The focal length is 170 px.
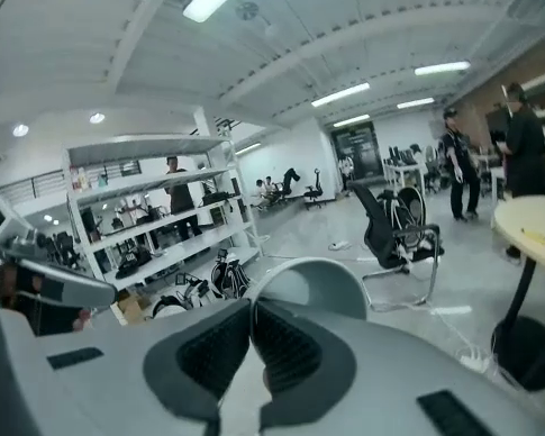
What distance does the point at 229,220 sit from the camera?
2649 millimetres

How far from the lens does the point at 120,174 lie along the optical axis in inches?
205.07

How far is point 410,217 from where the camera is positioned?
39.97 inches

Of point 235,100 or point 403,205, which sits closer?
point 403,205

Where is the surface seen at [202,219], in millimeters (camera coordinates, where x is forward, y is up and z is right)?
(4734, -53, -2050)

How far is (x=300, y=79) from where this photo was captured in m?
2.702

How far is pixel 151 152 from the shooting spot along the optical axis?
1.614m

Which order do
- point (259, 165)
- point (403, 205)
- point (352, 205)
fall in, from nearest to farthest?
point (403, 205) < point (352, 205) < point (259, 165)

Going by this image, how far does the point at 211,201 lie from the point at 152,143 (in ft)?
3.041

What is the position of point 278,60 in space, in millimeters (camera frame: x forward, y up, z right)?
(1950, 2307, 138)

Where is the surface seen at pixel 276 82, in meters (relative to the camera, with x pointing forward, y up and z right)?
(2.660, 2.510, 0.135)

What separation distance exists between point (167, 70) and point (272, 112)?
301.7cm

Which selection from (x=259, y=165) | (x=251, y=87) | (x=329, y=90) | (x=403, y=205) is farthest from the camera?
(x=259, y=165)

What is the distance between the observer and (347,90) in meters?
2.669

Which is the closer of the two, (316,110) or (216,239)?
(216,239)

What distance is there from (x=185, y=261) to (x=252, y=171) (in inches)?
184.03

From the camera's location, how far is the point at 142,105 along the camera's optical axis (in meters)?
1.625

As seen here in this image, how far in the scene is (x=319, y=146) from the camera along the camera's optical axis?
5.016 meters

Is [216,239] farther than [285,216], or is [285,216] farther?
[285,216]

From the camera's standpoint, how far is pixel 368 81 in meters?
2.996

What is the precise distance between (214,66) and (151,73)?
2.804 ft

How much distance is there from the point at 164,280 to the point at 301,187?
4.796m

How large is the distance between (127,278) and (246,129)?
16.109 ft
